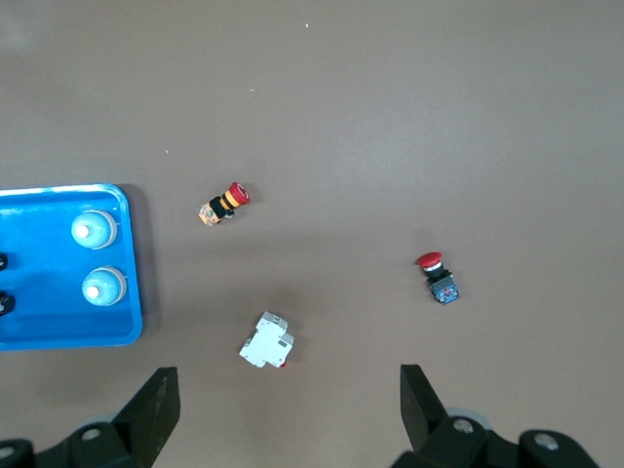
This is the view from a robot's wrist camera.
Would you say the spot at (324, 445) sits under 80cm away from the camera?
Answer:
Yes
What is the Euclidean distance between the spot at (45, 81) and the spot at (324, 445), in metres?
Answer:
Roughly 0.757m
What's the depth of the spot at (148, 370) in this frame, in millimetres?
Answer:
Roughly 649mm
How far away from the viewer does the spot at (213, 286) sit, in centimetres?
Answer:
Roughly 62.5cm
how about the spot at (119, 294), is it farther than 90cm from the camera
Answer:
No
